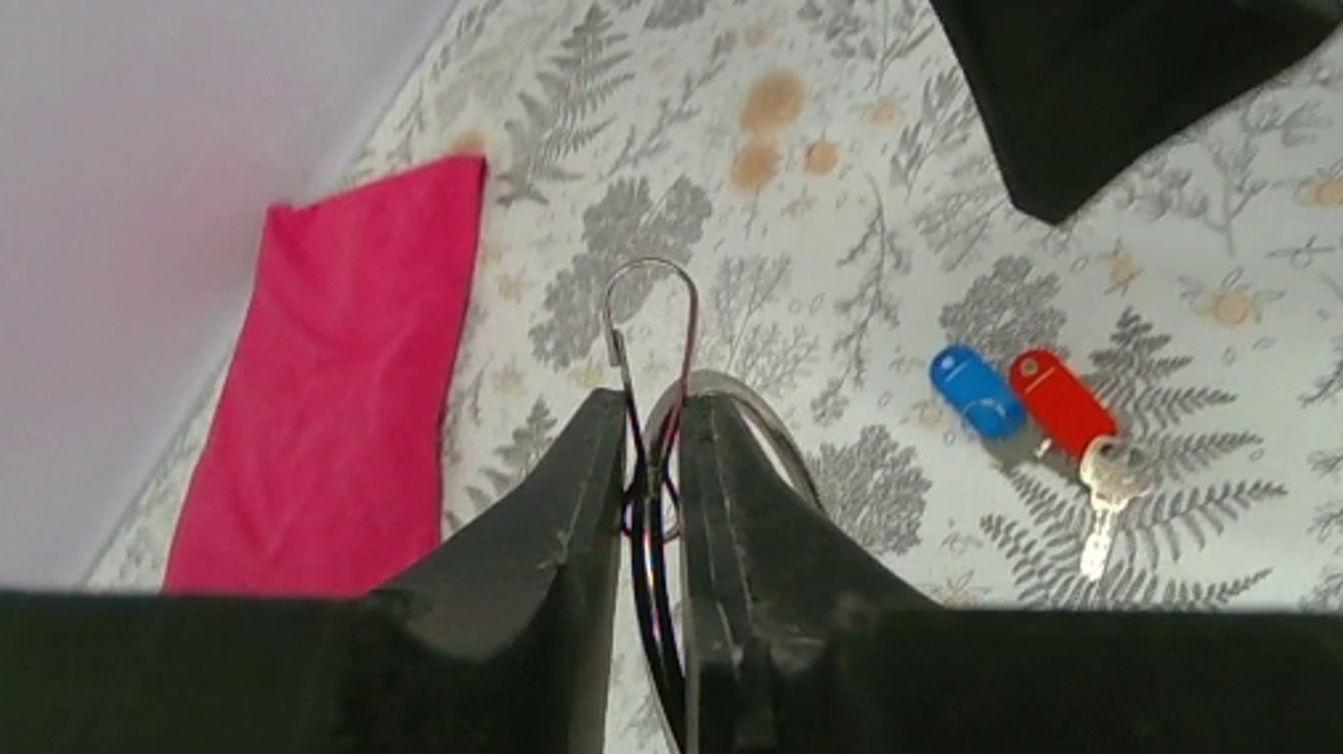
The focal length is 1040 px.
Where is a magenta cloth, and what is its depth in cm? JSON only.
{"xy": [314, 495], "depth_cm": 59.1}
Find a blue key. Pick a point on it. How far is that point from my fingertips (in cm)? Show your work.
Where the fingertips would meet: at (646, 414), depth ≈ 14.9 cm
Blue key: at (964, 378), depth ≈ 42.7 cm
Ahead = object depth - fingertip depth = 42.7 - 14.9 = 27.8 cm
Right of the fingertips ≈ 12.5 cm
Down from the fingertips ≈ 2.0 cm
Straight-line distance = √(ahead² + right² + down²) = √(27.8² + 12.5² + 2.0²) = 30.5 cm
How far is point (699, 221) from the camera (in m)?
0.556
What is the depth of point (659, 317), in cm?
54.2
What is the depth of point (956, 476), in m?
0.418
